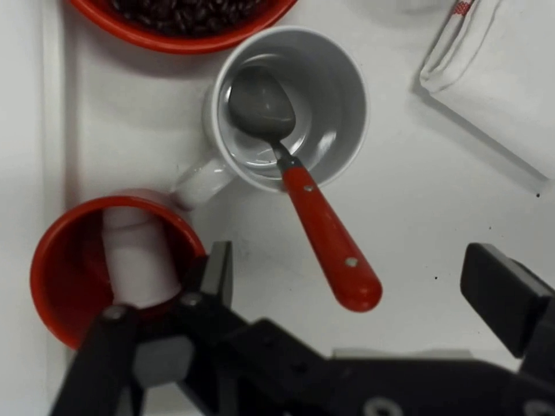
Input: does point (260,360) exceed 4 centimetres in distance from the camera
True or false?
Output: True
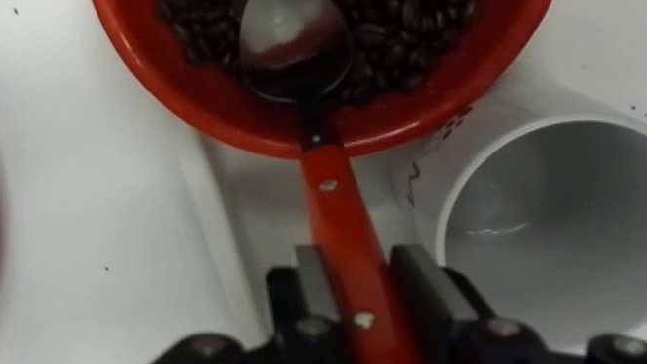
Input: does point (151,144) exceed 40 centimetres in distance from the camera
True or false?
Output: False
